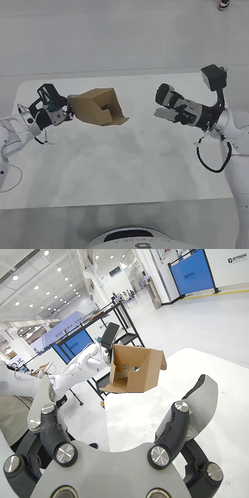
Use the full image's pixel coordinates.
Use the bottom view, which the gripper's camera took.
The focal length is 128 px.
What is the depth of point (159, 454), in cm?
5.8
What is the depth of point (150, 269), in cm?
388.0
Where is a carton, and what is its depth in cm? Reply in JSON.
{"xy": [138, 374], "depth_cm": 23.0}
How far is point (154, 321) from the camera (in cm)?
390.5
